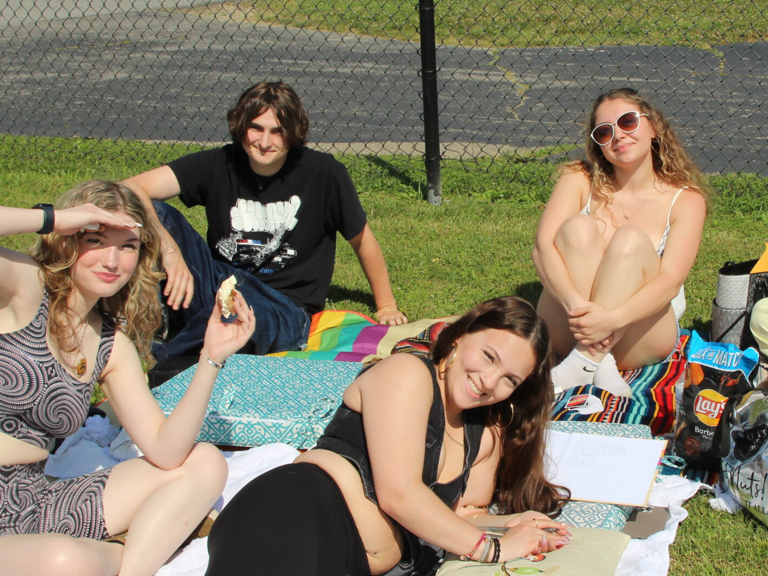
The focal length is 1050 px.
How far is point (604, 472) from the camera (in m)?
3.46
